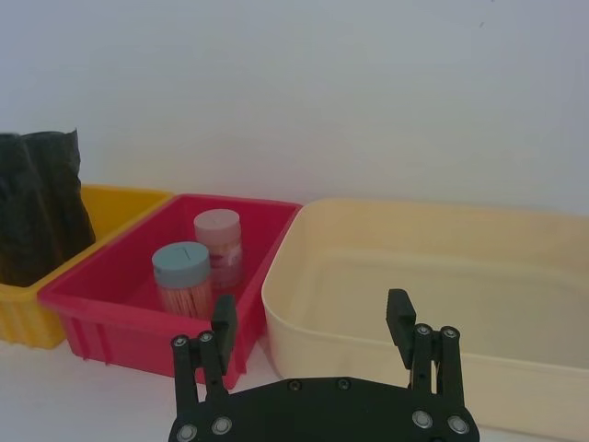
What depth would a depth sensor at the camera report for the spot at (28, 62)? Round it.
55 cm
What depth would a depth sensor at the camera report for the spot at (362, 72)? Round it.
46 cm
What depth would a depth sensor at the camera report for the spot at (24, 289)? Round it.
31 cm
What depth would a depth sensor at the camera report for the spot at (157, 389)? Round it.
30 cm
